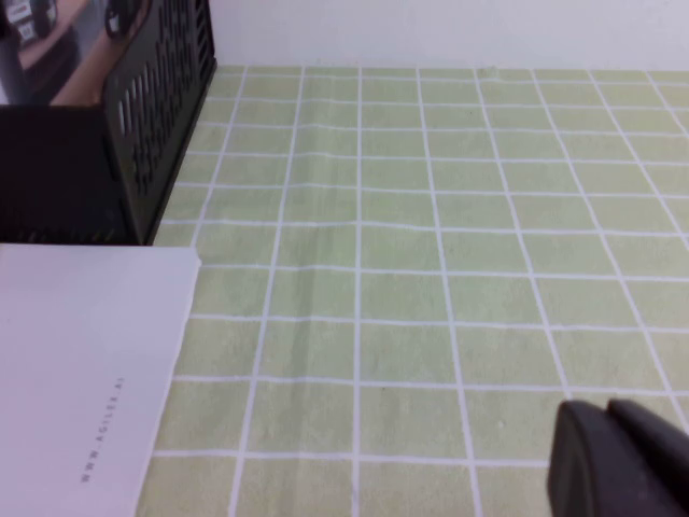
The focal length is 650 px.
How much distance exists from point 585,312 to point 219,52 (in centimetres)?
35.7

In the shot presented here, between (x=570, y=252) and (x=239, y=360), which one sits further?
(x=570, y=252)

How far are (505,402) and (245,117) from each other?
0.935ft

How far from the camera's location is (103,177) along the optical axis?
31.9 cm

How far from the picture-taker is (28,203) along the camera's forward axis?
33.3cm

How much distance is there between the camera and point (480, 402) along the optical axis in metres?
0.296

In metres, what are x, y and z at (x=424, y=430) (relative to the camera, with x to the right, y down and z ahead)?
(0.039, 0.072, 0.284)

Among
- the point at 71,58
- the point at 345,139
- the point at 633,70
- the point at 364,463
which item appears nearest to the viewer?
the point at 364,463

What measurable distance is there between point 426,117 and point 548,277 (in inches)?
6.93

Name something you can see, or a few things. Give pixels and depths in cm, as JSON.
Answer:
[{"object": "holder", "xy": [152, 117], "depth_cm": 36.8}]

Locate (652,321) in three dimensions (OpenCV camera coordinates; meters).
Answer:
(0.163, 0.028, 0.336)

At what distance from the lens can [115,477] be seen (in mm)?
257

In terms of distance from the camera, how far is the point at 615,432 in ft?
0.323

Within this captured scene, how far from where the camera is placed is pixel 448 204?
405 mm

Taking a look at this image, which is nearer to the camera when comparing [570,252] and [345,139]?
[570,252]

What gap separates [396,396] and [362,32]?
1.098 feet

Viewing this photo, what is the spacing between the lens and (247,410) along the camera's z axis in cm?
28.9

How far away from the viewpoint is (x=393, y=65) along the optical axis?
1.776 ft
